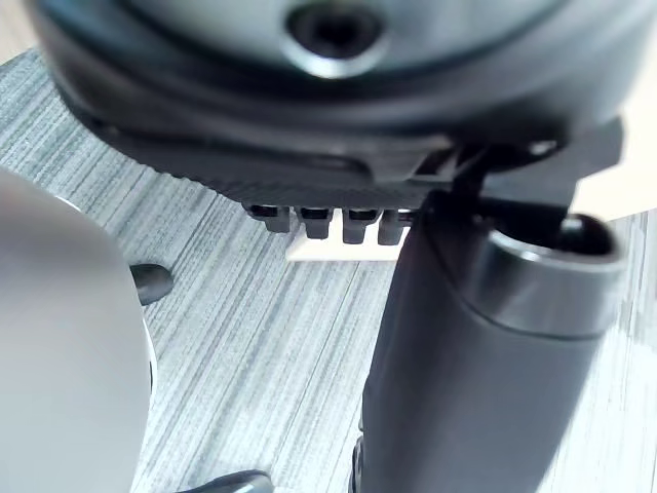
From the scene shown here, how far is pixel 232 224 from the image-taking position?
1.916 feet

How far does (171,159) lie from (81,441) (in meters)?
0.15

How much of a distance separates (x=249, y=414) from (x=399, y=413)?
0.59m

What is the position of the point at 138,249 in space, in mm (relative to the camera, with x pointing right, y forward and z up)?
(-344, 518, 24)

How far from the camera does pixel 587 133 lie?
4.1 centimetres

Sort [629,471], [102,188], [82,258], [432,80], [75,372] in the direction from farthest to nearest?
[629,471], [102,188], [82,258], [75,372], [432,80]

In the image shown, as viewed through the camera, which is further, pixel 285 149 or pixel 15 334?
pixel 15 334

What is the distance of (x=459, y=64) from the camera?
0.124ft

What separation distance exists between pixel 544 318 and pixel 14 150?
708mm

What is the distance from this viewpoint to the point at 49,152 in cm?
48.4

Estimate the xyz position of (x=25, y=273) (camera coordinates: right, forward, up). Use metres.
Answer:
(-0.137, 0.131, -0.005)

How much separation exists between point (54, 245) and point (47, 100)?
549 millimetres

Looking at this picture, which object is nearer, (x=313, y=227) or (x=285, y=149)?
(x=285, y=149)

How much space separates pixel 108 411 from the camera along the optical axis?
0.15 m

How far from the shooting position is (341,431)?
62.6cm

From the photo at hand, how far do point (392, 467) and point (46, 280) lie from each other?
0.544 feet

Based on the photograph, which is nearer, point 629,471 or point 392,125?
point 392,125

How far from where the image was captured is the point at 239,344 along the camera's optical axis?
566 mm

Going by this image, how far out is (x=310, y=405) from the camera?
23.86 inches

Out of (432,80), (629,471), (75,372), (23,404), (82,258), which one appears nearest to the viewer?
(432,80)

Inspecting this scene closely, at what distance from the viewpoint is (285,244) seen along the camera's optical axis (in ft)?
2.04

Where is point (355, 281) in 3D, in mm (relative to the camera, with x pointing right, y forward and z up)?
(31, 678, -42)

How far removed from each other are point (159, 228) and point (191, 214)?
0.06 metres
